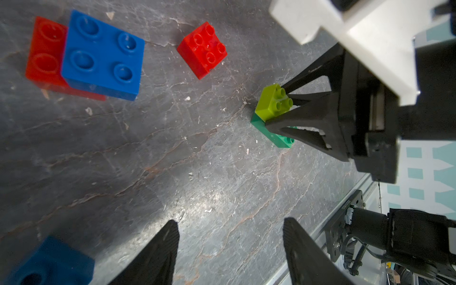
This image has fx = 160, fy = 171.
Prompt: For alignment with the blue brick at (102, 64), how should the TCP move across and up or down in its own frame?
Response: To line the gripper up with the blue brick at (102, 64) in its own frame, it should move 0.065 metres to the left and 0.083 metres up.

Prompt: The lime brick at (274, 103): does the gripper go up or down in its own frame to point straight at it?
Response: In the end effector's frame, pointing straight at the lime brick at (274, 103) requires the gripper to move up.

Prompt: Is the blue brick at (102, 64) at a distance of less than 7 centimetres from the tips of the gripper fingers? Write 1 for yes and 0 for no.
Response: 0

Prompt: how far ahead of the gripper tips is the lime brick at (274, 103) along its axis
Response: The approach-axis offset between the TCP and the lime brick at (274, 103) is 0.098 metres.

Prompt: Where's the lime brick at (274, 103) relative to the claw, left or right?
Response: Horizontally, the lime brick at (274, 103) is offset from the gripper to the right.

